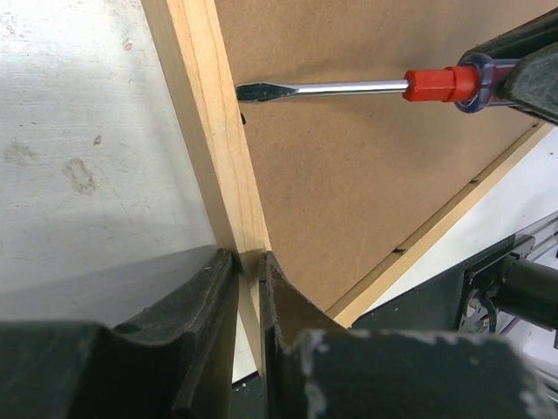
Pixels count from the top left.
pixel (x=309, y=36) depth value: 14 centimeters
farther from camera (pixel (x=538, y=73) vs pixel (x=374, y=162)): pixel (x=374, y=162)
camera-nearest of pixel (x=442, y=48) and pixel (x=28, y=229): pixel (x=28, y=229)
